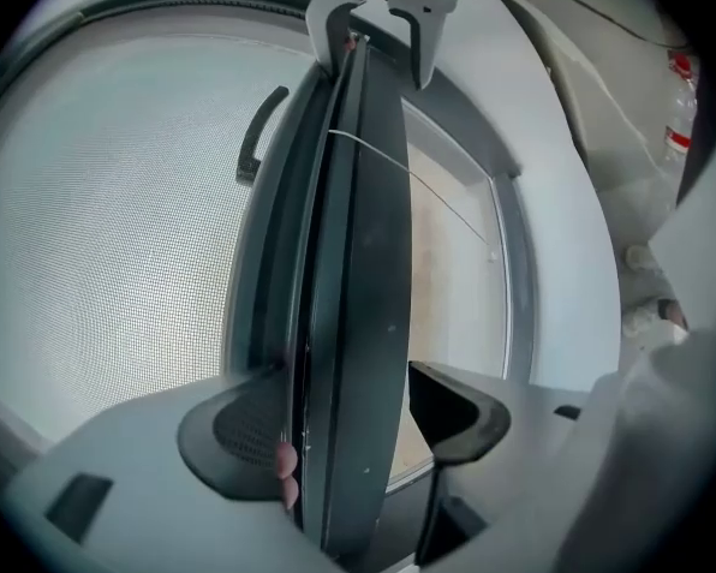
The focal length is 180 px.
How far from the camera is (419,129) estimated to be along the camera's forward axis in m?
0.40

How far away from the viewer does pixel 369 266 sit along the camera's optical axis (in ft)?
0.44

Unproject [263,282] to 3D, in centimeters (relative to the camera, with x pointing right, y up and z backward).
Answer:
(-4.9, 0.2, -8.7)

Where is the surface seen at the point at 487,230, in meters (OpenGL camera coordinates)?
(0.399, 0.171, -0.480)

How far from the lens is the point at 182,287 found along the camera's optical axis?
114mm

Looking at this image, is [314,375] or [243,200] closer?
[314,375]

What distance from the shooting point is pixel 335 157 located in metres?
0.11

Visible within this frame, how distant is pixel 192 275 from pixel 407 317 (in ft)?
0.61

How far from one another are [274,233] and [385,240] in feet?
0.28

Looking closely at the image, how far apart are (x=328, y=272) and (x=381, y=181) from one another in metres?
0.10

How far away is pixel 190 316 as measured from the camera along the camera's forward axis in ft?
0.38

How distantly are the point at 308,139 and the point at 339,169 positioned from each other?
3.6 centimetres

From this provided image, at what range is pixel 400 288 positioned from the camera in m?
0.15

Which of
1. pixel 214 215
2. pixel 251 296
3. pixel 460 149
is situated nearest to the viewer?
pixel 251 296

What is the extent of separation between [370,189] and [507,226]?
1.988 feet

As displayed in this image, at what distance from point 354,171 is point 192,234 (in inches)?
5.88

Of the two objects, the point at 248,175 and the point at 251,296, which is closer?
the point at 251,296

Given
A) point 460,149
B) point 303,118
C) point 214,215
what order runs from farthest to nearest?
point 460,149
point 214,215
point 303,118

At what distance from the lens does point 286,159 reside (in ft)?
0.32

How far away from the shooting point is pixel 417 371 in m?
0.08

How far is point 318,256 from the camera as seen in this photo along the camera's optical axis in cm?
9.8

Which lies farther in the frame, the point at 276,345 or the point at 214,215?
the point at 214,215

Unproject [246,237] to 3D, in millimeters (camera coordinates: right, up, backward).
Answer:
(-60, 26, -86)
